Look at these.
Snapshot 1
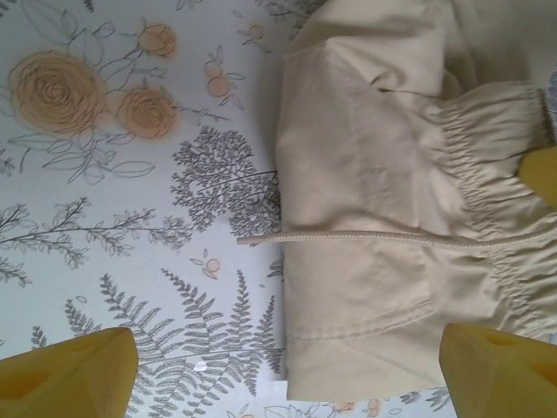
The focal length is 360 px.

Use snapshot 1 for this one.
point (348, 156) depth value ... 7.4 inches
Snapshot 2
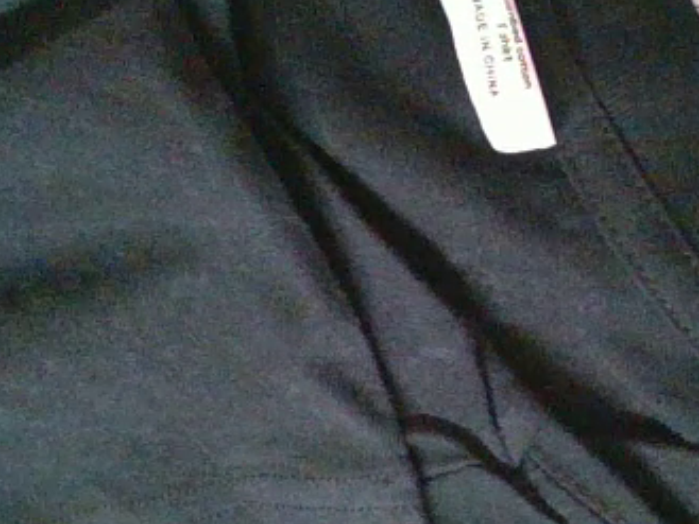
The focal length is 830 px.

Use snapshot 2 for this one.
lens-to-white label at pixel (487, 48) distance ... 4.9 inches
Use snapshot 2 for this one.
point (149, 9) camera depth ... 5.8 inches
